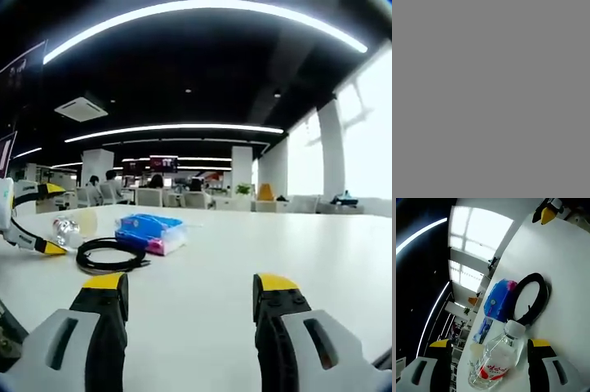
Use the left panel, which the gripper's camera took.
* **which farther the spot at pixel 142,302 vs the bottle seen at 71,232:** the bottle seen at 71,232
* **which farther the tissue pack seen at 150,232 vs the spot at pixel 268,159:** the spot at pixel 268,159
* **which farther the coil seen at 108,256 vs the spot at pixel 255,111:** the spot at pixel 255,111
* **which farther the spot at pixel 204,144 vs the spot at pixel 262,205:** the spot at pixel 204,144
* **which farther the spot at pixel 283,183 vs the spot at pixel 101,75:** the spot at pixel 283,183
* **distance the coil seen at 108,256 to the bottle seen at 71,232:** 0.09 meters
